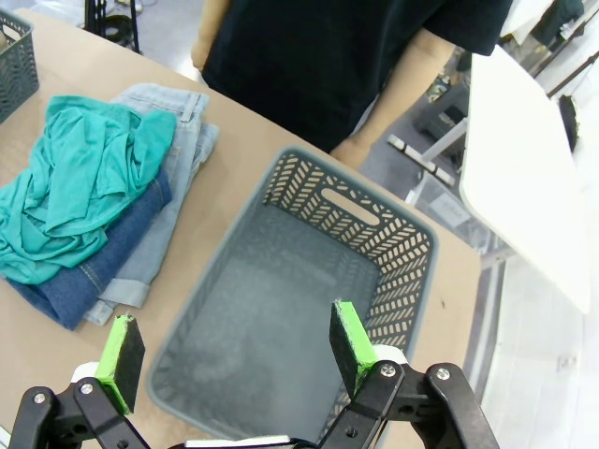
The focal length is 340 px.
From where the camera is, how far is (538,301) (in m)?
1.426

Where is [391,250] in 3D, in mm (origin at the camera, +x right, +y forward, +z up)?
(124, 451, -25)

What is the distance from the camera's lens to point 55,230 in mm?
287

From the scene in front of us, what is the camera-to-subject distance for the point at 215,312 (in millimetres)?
393

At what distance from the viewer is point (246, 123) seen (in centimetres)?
52.5

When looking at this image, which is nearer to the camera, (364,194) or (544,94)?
(364,194)

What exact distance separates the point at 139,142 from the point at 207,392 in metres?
0.297

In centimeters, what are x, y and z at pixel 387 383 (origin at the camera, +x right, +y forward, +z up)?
(2.4, 8.8, -4.3)

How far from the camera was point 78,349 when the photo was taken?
1.049ft

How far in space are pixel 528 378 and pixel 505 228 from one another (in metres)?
1.066

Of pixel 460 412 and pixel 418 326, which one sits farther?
pixel 418 326

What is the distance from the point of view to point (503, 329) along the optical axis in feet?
5.153

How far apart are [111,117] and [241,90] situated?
0.969 ft

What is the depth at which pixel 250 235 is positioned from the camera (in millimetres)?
448

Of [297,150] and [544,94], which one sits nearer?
[297,150]

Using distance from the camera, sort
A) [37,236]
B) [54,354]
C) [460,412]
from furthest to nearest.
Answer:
[54,354], [37,236], [460,412]

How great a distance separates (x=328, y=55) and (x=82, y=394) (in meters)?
0.519

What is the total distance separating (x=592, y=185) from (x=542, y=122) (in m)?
0.720

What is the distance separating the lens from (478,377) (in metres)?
1.485

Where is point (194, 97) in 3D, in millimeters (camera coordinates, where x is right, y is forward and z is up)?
(-149, 436, 189)

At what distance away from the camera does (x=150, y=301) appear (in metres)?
0.374

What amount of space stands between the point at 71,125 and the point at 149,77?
0.232 metres

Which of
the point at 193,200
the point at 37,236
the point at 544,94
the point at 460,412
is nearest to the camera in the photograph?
the point at 460,412
